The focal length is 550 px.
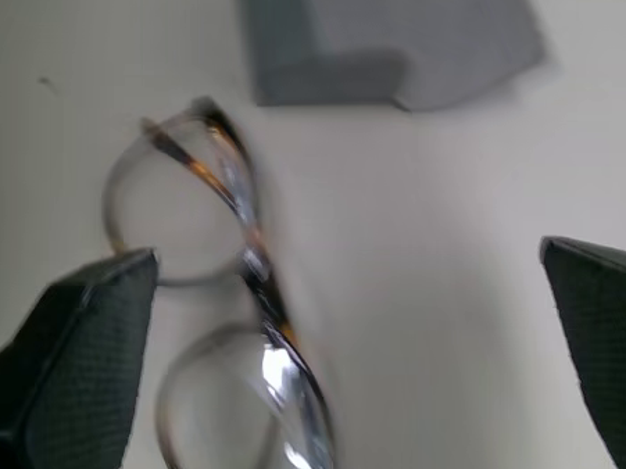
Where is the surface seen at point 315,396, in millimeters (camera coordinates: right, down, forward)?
(1, 51, 173)

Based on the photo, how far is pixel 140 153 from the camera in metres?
0.17

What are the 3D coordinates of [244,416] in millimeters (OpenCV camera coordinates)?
(-20, 54, 164)

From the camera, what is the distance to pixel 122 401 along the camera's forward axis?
0.268ft

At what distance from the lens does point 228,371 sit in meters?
0.17

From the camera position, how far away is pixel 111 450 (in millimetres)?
77

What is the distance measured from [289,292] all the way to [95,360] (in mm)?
109

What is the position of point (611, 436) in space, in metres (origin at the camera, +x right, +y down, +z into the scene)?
(0.044, 0.030, 0.083)

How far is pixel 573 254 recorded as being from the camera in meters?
0.09

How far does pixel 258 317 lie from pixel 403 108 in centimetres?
10.0

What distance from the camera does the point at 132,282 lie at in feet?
0.29

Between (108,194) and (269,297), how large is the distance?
5.9cm

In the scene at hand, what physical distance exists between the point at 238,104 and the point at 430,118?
77 millimetres

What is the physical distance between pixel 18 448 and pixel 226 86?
0.510 feet

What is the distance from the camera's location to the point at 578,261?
9.0 centimetres

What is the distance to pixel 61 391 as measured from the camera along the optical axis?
0.06 metres

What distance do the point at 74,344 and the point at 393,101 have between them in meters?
0.17

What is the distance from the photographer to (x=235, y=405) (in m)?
0.16
